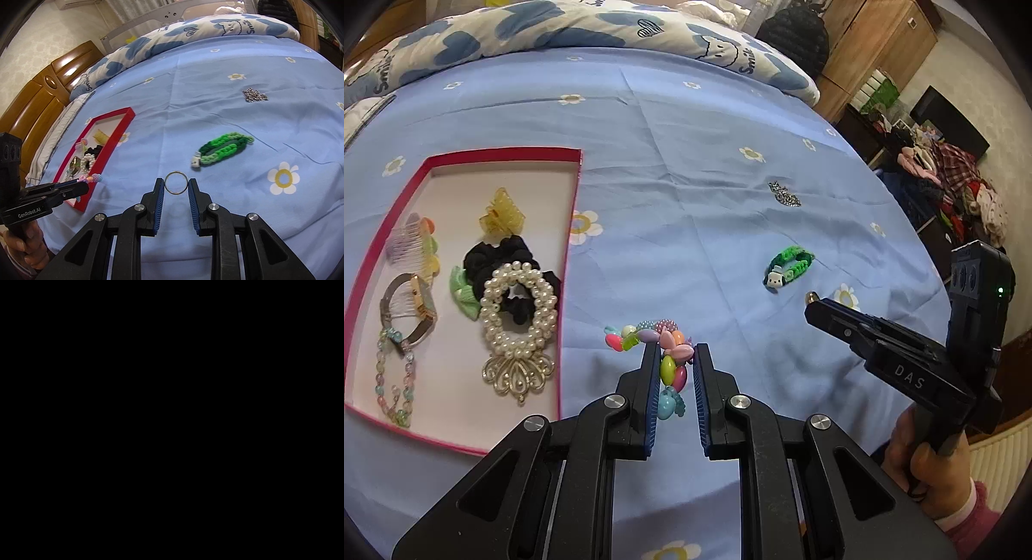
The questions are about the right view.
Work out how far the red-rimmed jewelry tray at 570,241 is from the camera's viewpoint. About 218 millimetres.
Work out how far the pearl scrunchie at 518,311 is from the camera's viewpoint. About 152 millimetres.
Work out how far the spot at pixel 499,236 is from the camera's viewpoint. About 196 millimetres.
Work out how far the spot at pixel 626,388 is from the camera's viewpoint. About 86 millimetres.
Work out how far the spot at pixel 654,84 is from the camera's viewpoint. About 471 millimetres.
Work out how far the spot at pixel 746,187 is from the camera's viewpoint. About 353 millimetres.
